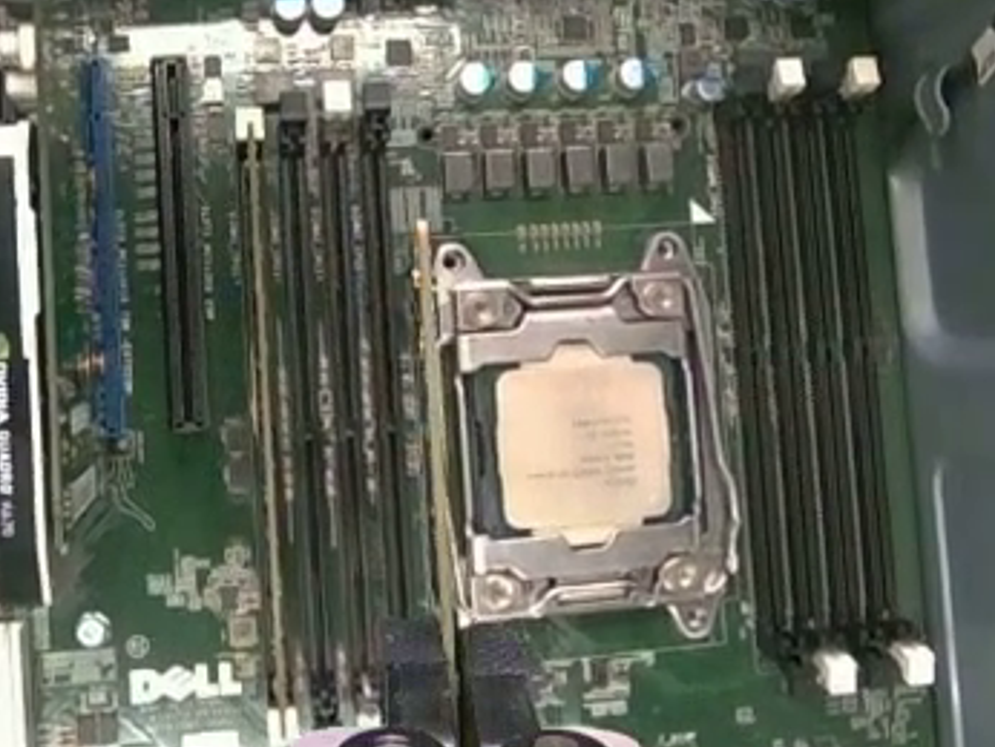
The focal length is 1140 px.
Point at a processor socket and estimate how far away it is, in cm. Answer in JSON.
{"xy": [599, 492], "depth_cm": 28.1}
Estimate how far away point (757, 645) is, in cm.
28.9
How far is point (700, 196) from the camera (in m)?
0.298
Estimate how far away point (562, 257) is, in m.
0.292
